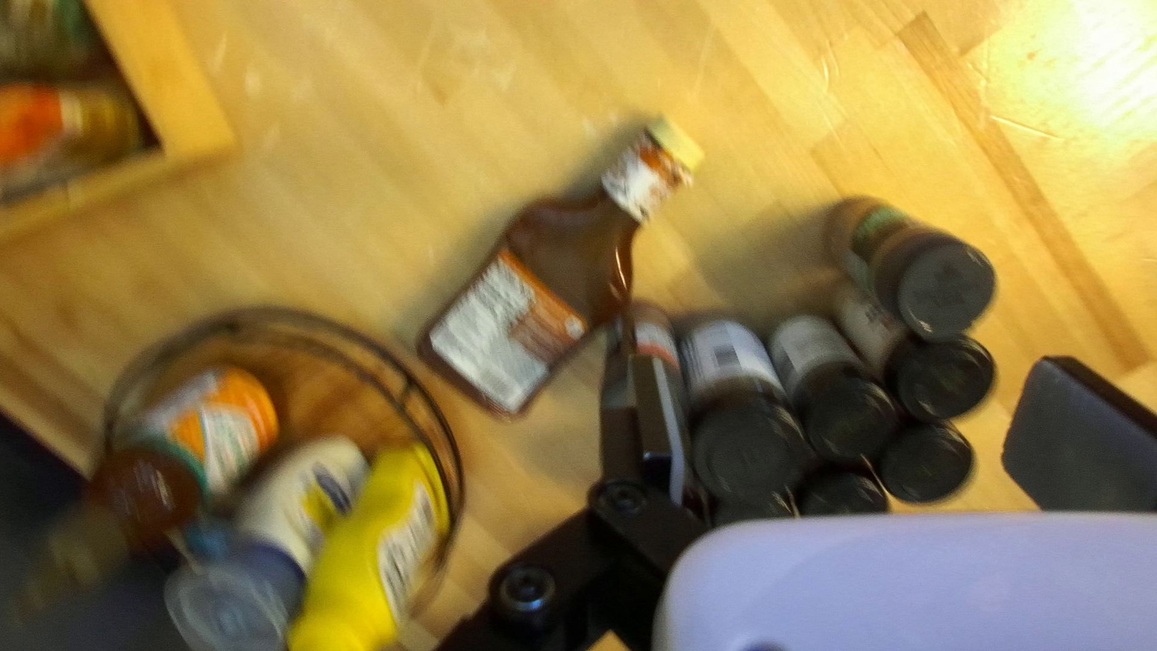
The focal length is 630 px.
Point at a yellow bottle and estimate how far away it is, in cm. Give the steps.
Location: (379, 548)
Edge pixels: (328, 534), (420, 580)
Span in pixels = √((420 − 328)² + (580 − 534)²) = 103 px
Actual span ≈ 6.2 cm
Distance from the camera = focal length × actual span / span in pixels = 630 × 6.2 / 103 = 37.9 cm
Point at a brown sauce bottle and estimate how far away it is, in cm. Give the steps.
Location: (548, 290)
Edge pixels: (464, 392), (678, 128)
Span in pixels = √((678 − 464)² + (392 − 128)²) = 340 px
Actual span ≈ 19.0 cm
Distance from the camera = focal length × actual span / span in pixels = 630 × 19.0 / 340 = 35.2 cm
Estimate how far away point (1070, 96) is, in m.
0.34
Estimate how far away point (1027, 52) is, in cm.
33.5
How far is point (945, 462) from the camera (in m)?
0.31
